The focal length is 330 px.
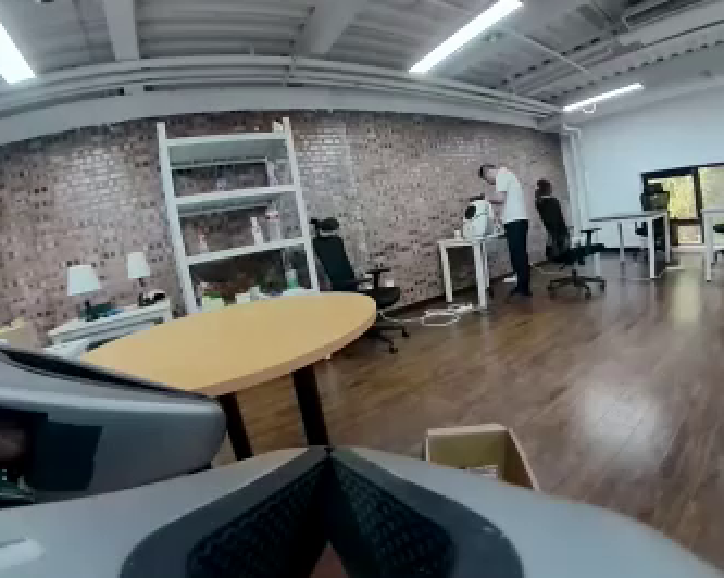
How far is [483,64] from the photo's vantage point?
3.703 meters

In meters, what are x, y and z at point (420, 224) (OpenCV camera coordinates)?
(0.712, -0.770, 3.897)

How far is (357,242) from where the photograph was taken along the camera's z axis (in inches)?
137.02

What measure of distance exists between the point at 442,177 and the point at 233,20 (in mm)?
2926

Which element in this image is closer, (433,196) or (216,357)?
(216,357)

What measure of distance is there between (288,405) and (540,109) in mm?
5553

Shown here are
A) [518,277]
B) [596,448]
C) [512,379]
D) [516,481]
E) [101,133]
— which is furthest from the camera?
[518,277]

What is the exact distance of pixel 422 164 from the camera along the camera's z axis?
3.881 m

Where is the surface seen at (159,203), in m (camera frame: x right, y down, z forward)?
(-1.737, -0.750, 2.468)

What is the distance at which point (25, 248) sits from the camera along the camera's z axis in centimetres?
188.9

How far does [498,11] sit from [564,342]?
2.380m

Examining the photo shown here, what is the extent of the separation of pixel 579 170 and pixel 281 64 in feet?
17.566

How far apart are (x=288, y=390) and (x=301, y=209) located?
1.361m

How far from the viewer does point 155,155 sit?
7.935 feet

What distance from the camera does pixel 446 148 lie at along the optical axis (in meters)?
4.076

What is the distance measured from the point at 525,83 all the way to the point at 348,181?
3.015m

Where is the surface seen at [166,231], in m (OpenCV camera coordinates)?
(-1.683, -0.502, 2.512)

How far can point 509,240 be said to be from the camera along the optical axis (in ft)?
11.345

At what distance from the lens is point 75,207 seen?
6.883 ft

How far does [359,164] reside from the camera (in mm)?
3446

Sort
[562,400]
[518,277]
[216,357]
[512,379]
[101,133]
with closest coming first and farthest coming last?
[216,357], [562,400], [512,379], [101,133], [518,277]

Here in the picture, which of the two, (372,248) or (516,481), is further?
(372,248)

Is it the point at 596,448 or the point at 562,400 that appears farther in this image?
the point at 562,400
